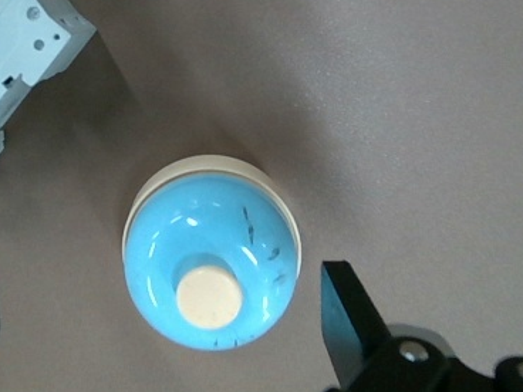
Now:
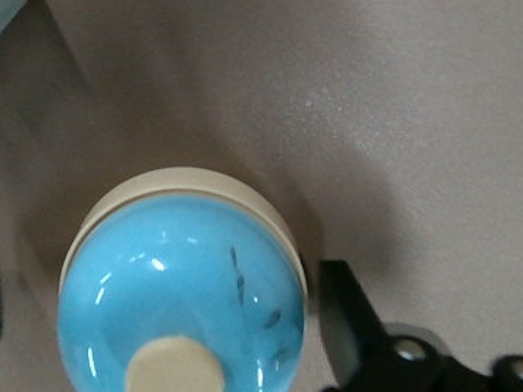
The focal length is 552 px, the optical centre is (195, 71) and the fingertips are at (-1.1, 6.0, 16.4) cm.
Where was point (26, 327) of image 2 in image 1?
[99, 271]
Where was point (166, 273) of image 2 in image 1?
[198, 227]
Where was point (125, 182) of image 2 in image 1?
[166, 167]
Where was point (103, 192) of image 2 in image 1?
[150, 174]
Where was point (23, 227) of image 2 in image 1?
[92, 201]
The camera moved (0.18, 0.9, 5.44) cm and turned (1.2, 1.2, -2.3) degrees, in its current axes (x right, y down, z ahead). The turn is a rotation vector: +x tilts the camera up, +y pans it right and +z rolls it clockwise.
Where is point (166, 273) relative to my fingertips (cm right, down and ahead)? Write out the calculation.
Same point in image 1: (198, 227)
Lens distortion: small
Without the rotation = (198, 227) rotated by (-1.2, -1.2, 2.3) degrees = (180, 239)
Parallax in y = 239 - 273 = -34 px
Pixels from centre = 239 - 71 = 168 px
Depth = (focal length · move down - pixels from centre · move ahead) / parallax = (552 · 0.9 - 168 · 5.44) / (-34) = (496.8 - 913.92) / (-34) = -417.12 / (-34) = 12.3 cm
Right of the camera = (x - centre x) · depth / focal length = (166 - 195) · 12.3 / 552 = -0.6 cm
Down from the camera = (y - centre y) · depth / focal length = (273 - 71) · 12.3 / 552 = 4.5 cm
From the fingertips = (right, down, depth) - fingertips = (-0.6, 4.5, 12.3) - (-1.1, 6.0, 16.4) = (0.5, -1.5, -4.1) cm
Between the fingers? no
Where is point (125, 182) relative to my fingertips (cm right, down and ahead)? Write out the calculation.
Same point in image 1: (166, 167)
Lens distortion: small
Without the rotation = (166, 167) rotated by (-1.2, -1.2, 2.3) degrees = (150, 178)
Parallax in x = 150 - 125 = 25 px
Pixels from centre = 150 - 195 = -45 px
Depth = (focal length · move right - pixels from centre · move ahead) / parallax = (552 · 0.18 - (-45) · 5.44) / 25 = (99.36 - (-244.8)) / 25 = 344.16 / 25 = 13.8 cm
Right of the camera = (x - centre x) · depth / focal length = (125 - 195) · 13.8 / 552 = -1.8 cm
Down from the camera = (y - centre y) · depth / focal length = (182 - 71) · 13.8 / 552 = 2.8 cm
From the fingertips = (right, down, depth) - fingertips = (-1.8, 2.8, 13.8) - (-1.1, 6.0, 16.4) = (-0.7, -3.2, -2.6) cm
Between the fingers? no
